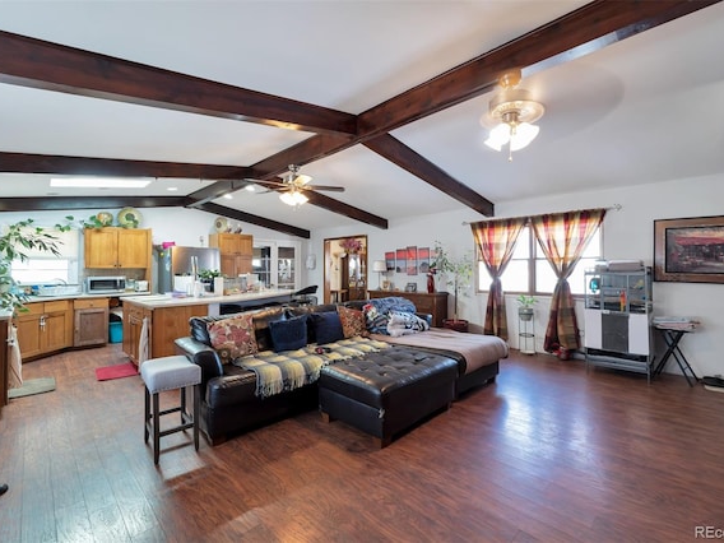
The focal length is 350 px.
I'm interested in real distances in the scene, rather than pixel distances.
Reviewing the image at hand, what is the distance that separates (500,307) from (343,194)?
353cm

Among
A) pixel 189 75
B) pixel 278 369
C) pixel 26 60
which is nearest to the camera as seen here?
pixel 26 60

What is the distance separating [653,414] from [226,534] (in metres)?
3.67

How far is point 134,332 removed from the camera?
486 centimetres

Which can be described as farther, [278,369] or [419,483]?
[278,369]

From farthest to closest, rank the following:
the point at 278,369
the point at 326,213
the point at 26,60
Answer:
1. the point at 326,213
2. the point at 278,369
3. the point at 26,60

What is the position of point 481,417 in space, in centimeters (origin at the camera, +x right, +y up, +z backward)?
(110, -134, -322)

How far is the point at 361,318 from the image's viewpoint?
14.8 ft

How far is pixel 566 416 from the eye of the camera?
3.22 m

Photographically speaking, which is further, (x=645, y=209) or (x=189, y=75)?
(x=645, y=209)

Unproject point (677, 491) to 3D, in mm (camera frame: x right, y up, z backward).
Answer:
(1944, -1351, -2122)

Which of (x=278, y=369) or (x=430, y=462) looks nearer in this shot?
(x=430, y=462)

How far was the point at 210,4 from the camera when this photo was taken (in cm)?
187

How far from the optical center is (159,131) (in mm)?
3622

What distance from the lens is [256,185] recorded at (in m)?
5.42

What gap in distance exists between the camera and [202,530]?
6.16ft

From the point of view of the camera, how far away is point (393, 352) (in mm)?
3656

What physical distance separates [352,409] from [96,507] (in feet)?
5.54

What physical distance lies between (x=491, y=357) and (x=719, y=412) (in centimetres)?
205

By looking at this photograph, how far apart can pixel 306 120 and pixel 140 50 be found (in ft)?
4.36

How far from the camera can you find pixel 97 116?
309cm

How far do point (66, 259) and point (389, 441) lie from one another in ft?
22.3

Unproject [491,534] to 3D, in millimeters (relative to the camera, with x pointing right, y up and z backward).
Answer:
(676, -1367, -1817)
